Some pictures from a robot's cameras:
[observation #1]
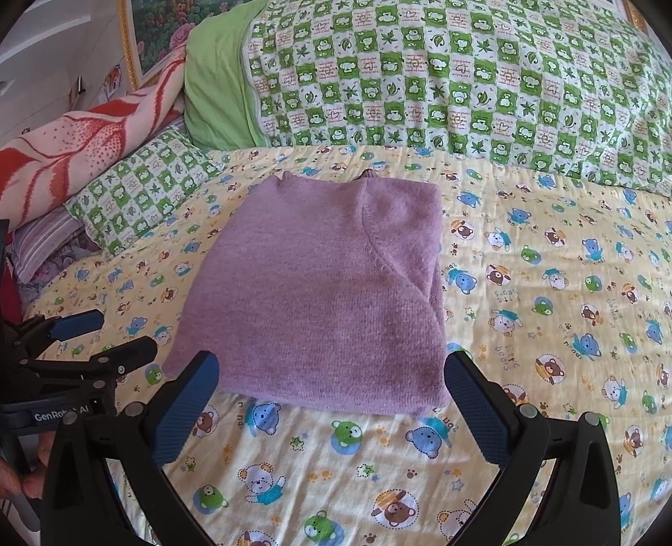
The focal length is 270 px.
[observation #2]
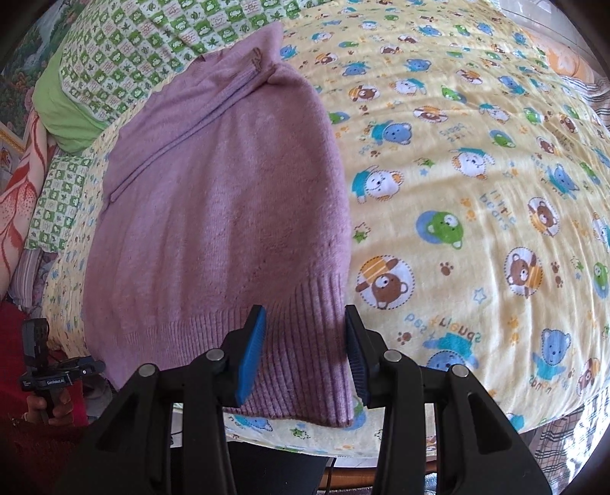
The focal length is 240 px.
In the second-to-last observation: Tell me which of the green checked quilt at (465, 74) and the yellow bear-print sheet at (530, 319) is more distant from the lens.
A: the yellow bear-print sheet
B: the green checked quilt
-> B
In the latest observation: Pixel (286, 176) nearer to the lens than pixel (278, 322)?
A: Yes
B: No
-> B
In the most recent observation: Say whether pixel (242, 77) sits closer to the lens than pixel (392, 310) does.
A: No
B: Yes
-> A
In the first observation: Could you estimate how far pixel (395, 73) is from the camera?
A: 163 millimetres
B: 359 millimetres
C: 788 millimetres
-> B
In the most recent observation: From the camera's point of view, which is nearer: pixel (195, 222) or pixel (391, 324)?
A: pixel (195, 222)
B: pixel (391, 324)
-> B
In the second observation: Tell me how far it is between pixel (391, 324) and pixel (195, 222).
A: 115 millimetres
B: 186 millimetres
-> B
